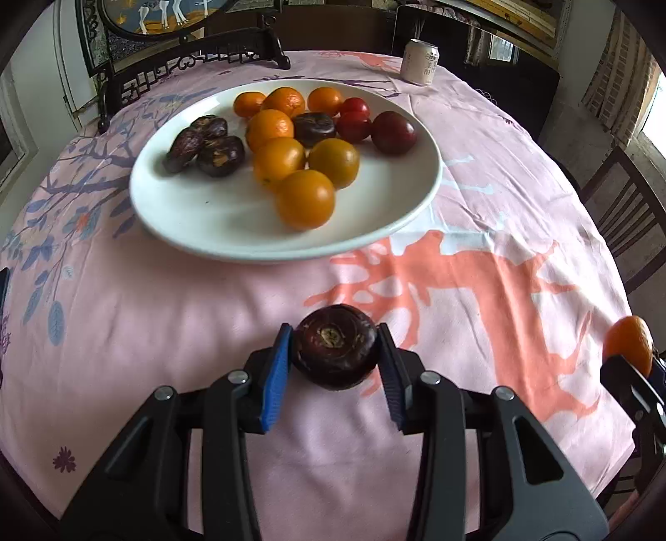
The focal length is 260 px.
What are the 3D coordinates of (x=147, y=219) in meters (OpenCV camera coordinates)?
(-0.109, -0.026, 0.119)

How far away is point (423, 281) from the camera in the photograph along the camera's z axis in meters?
0.15

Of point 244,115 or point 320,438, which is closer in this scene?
point 320,438

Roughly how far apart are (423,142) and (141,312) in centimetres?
24.9

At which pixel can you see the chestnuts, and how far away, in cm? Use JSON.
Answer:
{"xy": [208, 148], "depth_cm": 16.9}

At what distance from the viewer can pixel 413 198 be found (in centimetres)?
15.3

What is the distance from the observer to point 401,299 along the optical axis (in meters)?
0.15

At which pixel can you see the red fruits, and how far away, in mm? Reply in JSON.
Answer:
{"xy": [393, 132], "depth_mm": 188}

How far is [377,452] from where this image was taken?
10.0cm

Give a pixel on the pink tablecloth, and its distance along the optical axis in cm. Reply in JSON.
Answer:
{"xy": [479, 200], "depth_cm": 19.9}

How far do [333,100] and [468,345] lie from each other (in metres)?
0.24

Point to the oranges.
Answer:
(291, 167)

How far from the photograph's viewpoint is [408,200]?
15.5cm

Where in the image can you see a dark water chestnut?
(335, 351)

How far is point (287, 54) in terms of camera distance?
45.2cm

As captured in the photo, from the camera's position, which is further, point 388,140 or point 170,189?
point 388,140

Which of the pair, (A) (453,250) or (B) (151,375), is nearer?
(B) (151,375)

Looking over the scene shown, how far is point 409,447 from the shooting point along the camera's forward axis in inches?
3.98

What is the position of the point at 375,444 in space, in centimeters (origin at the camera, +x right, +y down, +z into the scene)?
(2.1, 8.9, 10.2)

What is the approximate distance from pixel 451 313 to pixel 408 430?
94mm

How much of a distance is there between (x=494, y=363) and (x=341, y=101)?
0.864ft

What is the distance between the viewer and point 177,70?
324mm
